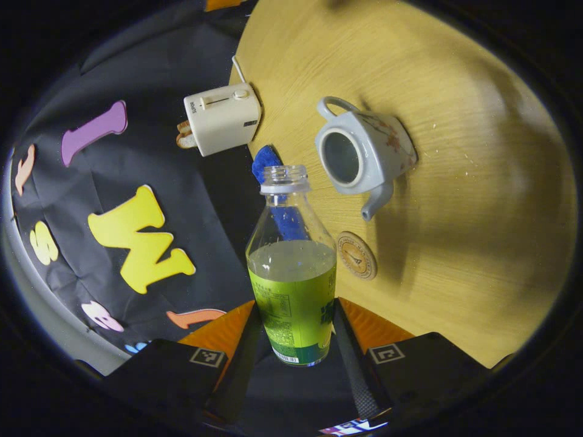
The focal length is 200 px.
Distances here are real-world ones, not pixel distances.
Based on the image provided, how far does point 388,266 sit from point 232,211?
461mm

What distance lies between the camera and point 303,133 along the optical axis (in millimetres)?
268

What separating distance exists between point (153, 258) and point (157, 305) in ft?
0.798

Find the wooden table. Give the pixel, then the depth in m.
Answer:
[451,243], 0.125 m

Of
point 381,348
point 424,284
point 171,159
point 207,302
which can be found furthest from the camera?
point 207,302

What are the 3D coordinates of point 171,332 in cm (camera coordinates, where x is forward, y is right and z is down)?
(56.6, -51.1, 54.2)

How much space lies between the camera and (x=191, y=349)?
2.41 inches

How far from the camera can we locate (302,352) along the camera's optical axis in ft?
0.376

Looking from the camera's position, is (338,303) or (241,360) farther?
(338,303)

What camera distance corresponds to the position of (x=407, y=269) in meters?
0.190

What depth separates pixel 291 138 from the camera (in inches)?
12.14

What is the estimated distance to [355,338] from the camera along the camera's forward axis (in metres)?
0.080

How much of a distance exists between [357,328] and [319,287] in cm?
3.7

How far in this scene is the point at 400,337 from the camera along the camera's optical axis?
0.237 feet

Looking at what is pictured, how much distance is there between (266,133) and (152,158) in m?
0.359

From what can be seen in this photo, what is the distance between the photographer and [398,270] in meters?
0.205

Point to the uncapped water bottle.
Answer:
(293,267)

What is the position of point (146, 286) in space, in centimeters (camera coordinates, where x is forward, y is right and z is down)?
(50.9, -51.8, 27.0)

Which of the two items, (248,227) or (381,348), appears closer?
(381,348)
